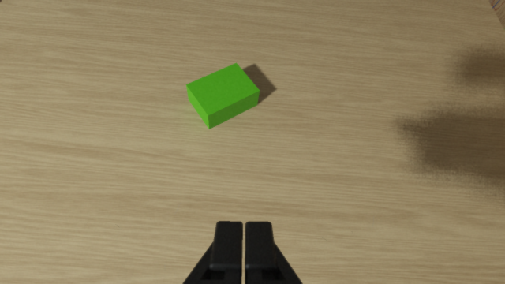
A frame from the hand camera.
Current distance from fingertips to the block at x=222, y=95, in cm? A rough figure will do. 25 centimeters.
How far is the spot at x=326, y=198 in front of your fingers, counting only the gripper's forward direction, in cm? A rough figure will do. 19 centimeters forward.
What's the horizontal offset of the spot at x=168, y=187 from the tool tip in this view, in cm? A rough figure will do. 8 centimeters to the left, approximately.
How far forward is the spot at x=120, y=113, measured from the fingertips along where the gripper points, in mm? Looks like 252 millimeters.
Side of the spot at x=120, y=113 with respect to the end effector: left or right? Left, I think.
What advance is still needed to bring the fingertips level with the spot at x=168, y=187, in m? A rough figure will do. Approx. 0.19 meters.
